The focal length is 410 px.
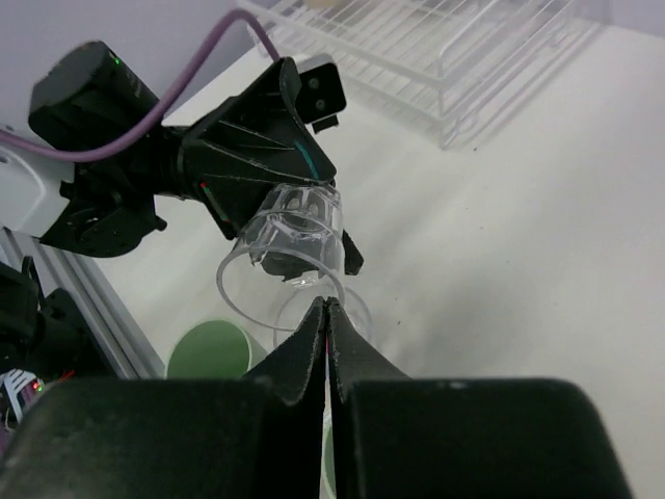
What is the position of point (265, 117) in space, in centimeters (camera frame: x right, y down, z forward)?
(-3.9, -7.9, 24.1)

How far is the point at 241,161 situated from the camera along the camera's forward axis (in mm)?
211

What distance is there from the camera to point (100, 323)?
1.655 feet

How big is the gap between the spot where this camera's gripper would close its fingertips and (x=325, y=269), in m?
0.07

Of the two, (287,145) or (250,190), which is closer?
(287,145)

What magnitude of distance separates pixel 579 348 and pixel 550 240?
0.11 metres

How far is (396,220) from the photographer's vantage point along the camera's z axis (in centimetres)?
46.7

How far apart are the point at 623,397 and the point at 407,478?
1.277 ft

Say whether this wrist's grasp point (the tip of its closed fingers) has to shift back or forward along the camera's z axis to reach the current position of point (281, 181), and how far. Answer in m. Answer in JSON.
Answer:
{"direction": "forward", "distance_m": 0.059}

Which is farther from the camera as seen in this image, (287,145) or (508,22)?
(508,22)

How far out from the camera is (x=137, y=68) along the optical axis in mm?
665

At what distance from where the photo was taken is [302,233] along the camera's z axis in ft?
0.73

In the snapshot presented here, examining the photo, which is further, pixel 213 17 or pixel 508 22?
pixel 213 17

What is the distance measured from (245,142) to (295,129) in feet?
0.09

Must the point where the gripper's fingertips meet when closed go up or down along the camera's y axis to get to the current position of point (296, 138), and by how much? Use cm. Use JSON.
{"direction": "up", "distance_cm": 8.1}

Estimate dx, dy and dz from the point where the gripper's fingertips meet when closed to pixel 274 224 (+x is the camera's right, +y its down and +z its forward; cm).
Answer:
(-2.9, -3.5, 7.5)

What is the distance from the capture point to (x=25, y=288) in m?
0.41

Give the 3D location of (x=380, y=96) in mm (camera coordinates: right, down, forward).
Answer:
(71, -218, 572)

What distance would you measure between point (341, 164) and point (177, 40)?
0.40m

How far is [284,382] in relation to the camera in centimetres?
7.7

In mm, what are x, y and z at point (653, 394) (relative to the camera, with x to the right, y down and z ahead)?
(258, 115, 321)

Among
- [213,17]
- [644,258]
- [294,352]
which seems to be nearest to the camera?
[294,352]

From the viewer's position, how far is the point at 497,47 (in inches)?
22.21

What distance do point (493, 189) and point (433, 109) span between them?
0.506 ft

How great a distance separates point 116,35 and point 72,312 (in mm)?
423

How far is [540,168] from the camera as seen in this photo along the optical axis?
17.79 inches

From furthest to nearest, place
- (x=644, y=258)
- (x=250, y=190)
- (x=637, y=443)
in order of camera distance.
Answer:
(x=644, y=258), (x=637, y=443), (x=250, y=190)
